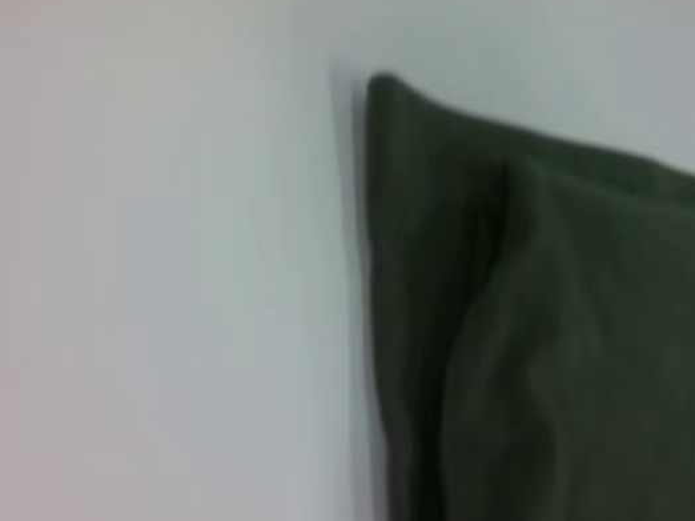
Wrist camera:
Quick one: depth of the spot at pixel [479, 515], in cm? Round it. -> 24 cm
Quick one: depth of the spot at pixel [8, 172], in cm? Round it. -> 22 cm
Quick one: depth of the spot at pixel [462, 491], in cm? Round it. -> 25 cm
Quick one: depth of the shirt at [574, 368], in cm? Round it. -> 28 cm
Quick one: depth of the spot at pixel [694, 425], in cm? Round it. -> 30 cm
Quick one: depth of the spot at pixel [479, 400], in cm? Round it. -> 26 cm
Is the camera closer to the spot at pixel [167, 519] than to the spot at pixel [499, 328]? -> Yes
